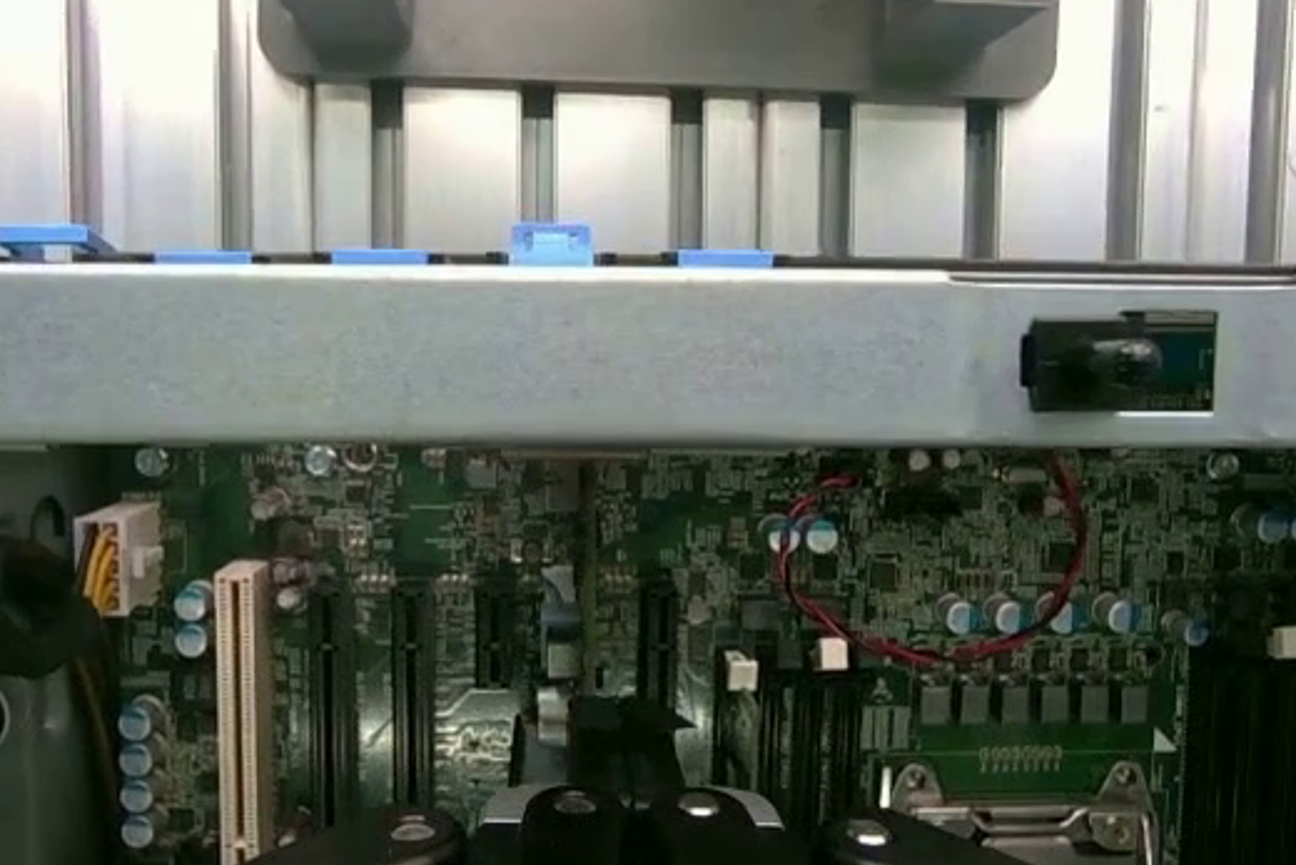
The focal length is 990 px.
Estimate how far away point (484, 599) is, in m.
0.24
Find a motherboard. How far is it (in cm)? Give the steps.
Pixel: (434, 594)
Endpoints: (120, 673), (1187, 682)
Apparent span = √((1187 - 120)² + (682 - 673)²) = 1067 px
Actual span ≈ 27.3 cm
Depth = focal length · actual span / apparent span = 990 · 27.3 / 1067 = 25.3 cm
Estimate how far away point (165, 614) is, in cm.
24.3
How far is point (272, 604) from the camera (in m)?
0.24
